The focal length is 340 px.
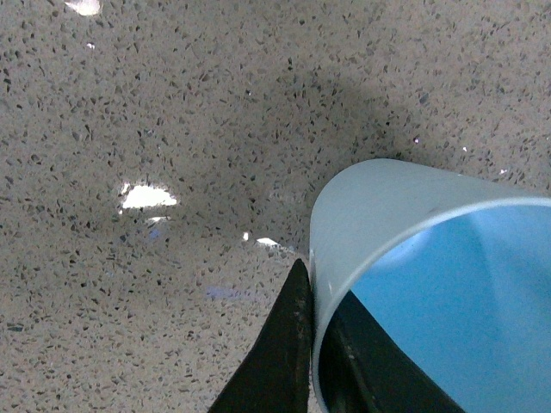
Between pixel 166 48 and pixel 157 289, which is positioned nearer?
pixel 166 48

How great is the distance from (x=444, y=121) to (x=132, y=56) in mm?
135

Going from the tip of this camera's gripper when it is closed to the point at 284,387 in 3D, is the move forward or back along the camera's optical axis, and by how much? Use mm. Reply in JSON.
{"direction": "back", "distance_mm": 44}

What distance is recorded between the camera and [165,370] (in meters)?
0.159

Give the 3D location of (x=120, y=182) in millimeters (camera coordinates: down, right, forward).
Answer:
(-11, -62, 137)

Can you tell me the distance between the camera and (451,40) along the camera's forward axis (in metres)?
0.149

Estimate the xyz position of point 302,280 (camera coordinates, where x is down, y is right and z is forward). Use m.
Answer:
(0.018, 0.007, 0.087)

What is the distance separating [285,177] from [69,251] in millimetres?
94

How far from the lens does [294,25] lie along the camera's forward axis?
0.136 meters

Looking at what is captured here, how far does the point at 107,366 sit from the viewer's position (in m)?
0.153

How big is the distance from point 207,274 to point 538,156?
0.171m

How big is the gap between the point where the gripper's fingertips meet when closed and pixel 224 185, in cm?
6.1

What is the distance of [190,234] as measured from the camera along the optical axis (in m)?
0.147

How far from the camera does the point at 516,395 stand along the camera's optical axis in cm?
10.2

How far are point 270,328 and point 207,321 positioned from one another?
0.094 m

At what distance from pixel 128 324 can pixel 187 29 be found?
0.409 ft

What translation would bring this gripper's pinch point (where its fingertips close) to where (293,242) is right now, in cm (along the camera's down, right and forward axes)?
(-0.4, -0.2, 5.4)

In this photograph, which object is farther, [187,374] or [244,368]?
[187,374]

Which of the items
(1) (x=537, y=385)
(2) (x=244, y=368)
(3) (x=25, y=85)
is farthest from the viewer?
(3) (x=25, y=85)

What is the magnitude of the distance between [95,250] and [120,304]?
0.085 feet

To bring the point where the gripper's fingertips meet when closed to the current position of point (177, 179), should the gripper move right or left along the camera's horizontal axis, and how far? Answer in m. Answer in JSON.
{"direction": "left", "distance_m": 0.050}

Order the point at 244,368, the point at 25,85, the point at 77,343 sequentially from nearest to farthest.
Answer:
the point at 244,368, the point at 25,85, the point at 77,343

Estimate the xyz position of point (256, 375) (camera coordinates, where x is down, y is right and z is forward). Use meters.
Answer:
(0.029, -0.003, 0.060)

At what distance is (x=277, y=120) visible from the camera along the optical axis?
0.143m

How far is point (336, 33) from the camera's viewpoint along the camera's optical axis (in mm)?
139

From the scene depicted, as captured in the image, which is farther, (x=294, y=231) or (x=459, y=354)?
(x=294, y=231)

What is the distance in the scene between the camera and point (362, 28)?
0.141m
